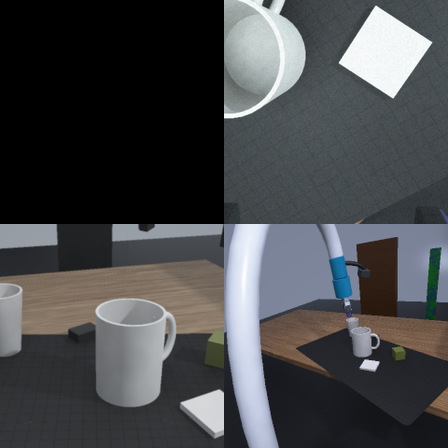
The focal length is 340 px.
**Question:** i need the depth for the mug @ (235, 49)
**Answer:** 13.0 inches

**Question:** What's the distance from my viewpoint to the spot at (279, 187)?
**Answer:** 14.1 inches

**Question:** depth of the spot at (406, 25)
**Answer:** 12.8 inches

**Question:** Can you measure the spot at (392, 117) to the tile @ (385, 52)?
**Answer:** 2.5 inches

**Question:** Find the distance between the tile @ (385, 52) and the camera.
**Answer:** 12.7 inches

**Question:** Depth reading at the spot at (392, 117)?
**Answer:** 13.4 inches

